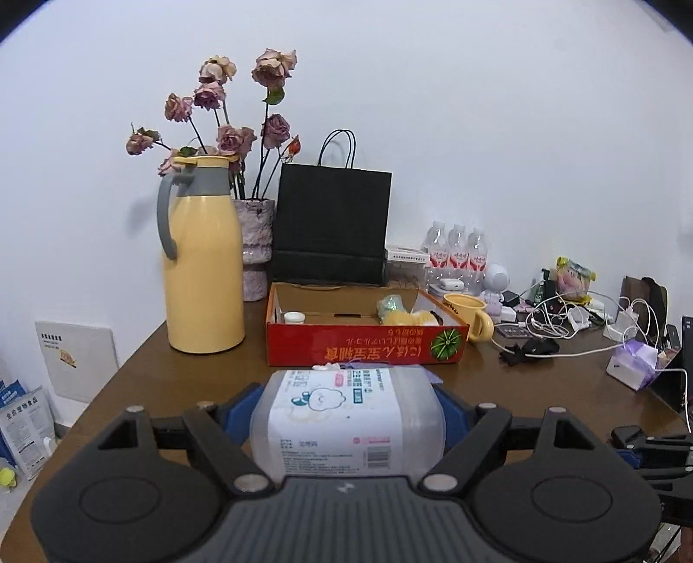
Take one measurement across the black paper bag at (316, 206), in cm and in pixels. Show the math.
True size ≈ 24.9 cm
Endpoints: (277, 205), (388, 210)
Size in pixels = √((388 − 277)² + (210 − 205)²) = 111 px
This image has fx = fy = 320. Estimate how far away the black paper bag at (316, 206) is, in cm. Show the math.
Distance = focal length × true size / size in pixels = 320 × 24.9 / 111 = 71.8 cm
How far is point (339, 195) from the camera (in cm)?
67.9
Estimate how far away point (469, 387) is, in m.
0.462
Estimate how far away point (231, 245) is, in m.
0.467
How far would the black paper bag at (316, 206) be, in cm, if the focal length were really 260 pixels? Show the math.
Distance = focal length × true size / size in pixels = 260 × 24.9 / 111 = 58.3 cm
